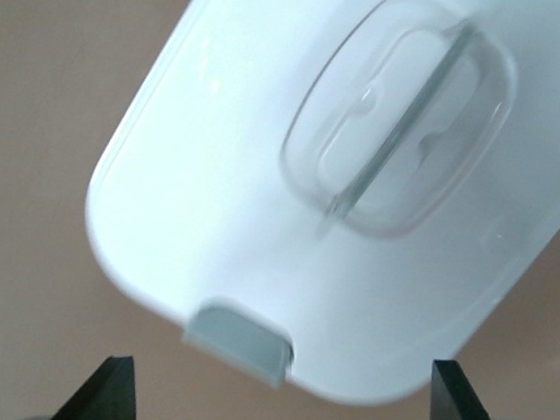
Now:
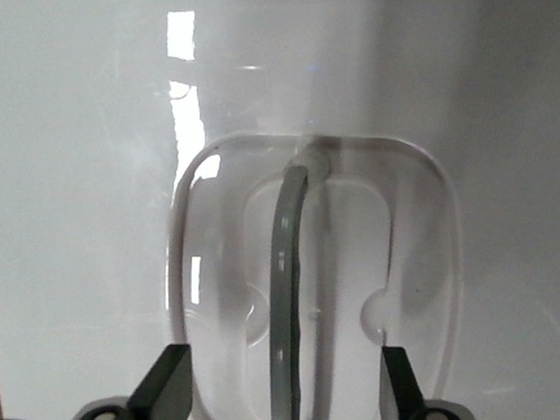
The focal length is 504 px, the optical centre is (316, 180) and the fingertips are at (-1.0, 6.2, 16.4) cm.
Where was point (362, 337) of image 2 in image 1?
[414, 152]
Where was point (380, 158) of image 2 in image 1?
[489, 59]
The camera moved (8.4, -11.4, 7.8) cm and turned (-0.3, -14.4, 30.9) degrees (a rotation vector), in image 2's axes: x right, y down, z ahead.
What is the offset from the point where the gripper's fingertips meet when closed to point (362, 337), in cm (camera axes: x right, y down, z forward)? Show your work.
Same point in image 1: (414, 152)
Lens distortion: small
Corrected for the turn = (414, 152) rotated by (0.3, 14.4, -30.9) degrees = (516, 62)
Shift in y = 62 − 337 = -275 px
Pixels from centre = 62 − 180 = -118 px
Depth = (focal length × move down − pixels from centre × move ahead) / shift = (504 × (-11.4) − (-118) × 7.8) / (-275) = (-5745.6 − (-920.4)) / (-275) = -4825.2 / (-275) = 17.5 cm
Right of the camera = (x − centre x) × depth / focal length = (362 − 316) × 17.5 / 504 = 1.6 cm
Down from the camera = (y − centre y) × depth / focal length = (337 − 180) × 17.5 / 504 = 5.5 cm
From the fingertips = (right, down, depth) − fingertips = (1.6, 5.5, 17.5) − (-1.0, 6.2, 16.4) = (2.6, -0.7, 1.1) cm
Between the fingers? maybe
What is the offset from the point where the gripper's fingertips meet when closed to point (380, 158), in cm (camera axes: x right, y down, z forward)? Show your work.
Same point in image 1: (489, 59)
Lens distortion: small
Corrected for the turn = (489, 59) rotated by (0.3, 14.4, -30.9) degrees = (538, -72)
Shift in y = -72 − 158 = -230 px
Pixels from centre = -72 − 180 = -252 px
Depth = (focal length × move down − pixels from centre × move ahead) / shift = (504 × (-11.4) − (-252) × 7.8) / (-230) = (-5745.6 − (-1965.6)) / (-230) = -3780 / (-230) = 16.4 cm
Right of the camera = (x − centre x) × depth / focal length = (380 − 316) × 16.4 / 504 = 2.1 cm
Down from the camera = (y − centre y) × depth / focal length = (158 − 180) × 16.4 / 504 = -0.7 cm
From the fingertips = (right, down, depth) − fingertips = (2.1, -0.7, 16.4) − (-1.0, 6.2, 16.4) = (3.1, -6.9, 0.0) cm
Between the fingers? no
